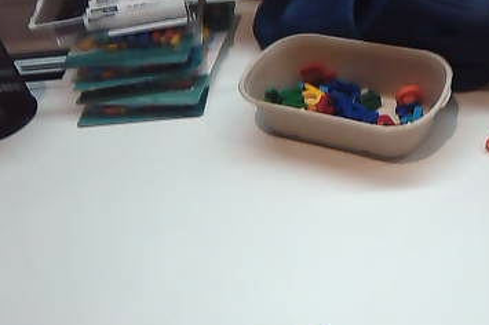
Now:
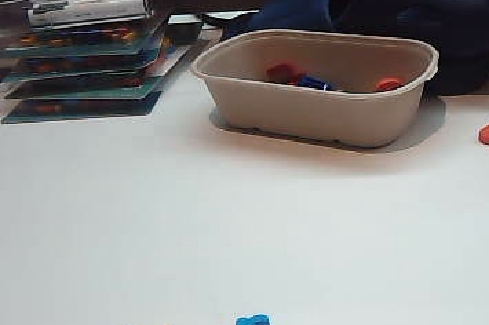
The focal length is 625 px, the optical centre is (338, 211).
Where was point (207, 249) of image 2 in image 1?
[273, 269]
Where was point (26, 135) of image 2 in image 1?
[100, 141]
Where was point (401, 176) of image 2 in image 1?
[421, 191]
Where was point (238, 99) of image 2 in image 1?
[282, 119]
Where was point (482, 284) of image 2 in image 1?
[483, 302]
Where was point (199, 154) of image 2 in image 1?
[252, 165]
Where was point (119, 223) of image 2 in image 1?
[201, 241]
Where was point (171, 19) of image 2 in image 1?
out of view
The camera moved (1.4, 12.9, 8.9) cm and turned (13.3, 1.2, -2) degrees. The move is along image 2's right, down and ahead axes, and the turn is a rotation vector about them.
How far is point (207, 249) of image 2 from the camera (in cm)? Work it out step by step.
Same point in image 1: (273, 269)
Lens distortion: small
Corrected for the turn = (273, 269) rotated by (-13.3, -1.2, 2) degrees = (251, 419)
Shift in y = 419 - 249 = 170 px
Pixels from centre = 419 - 211 = 208 px
Depth = (focal length × move down - pixels from centre × move ahead) / shift = (625 × 12.9 - 208 × 8.9) / 170 = (8062.5 - 1851.2) / 170 = 6211.3 / 170 = 36.5 cm
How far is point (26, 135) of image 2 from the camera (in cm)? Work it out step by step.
Same point in image 1: (100, 141)
Lens distortion: small
Corrected for the turn = (100, 141) rotated by (-13.3, -1.2, 2) degrees = (85, 278)
Shift in y = 278 - 135 = 143 px
Pixels from centre = 278 - 211 = 67 px
Depth = (focal length × move down - pixels from centre × move ahead) / shift = (625 × 12.9 - 67 × 8.9) / 143 = (8062.5 - 596.3) / 143 = 7466.2 / 143 = 52.2 cm
